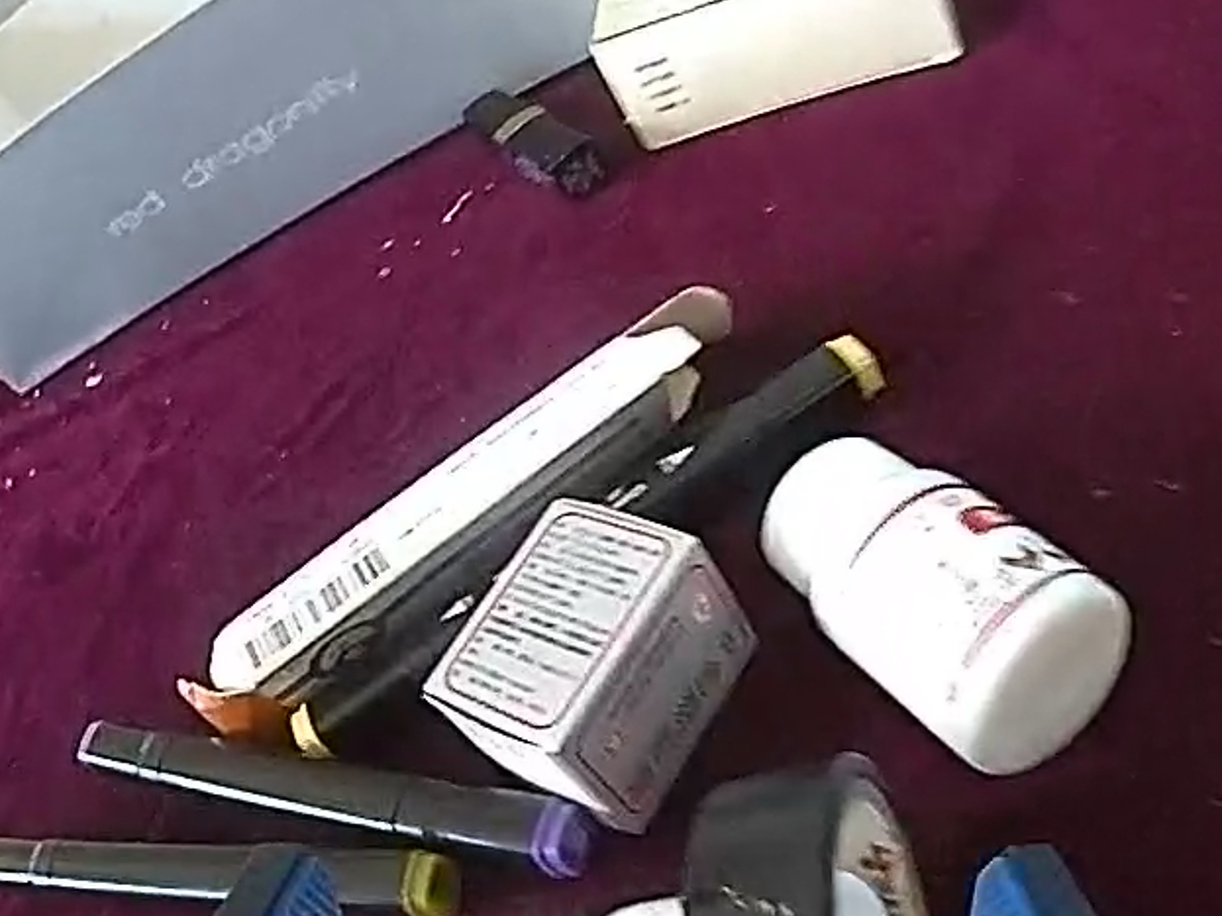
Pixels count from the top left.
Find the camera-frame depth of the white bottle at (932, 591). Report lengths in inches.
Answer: Approx. 7.2 inches.
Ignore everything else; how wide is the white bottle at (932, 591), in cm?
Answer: Approx. 3.3 centimetres.
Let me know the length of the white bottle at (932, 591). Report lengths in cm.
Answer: Approx. 6.7 centimetres.
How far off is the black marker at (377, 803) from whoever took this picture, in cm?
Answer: Approx. 22.7 centimetres.
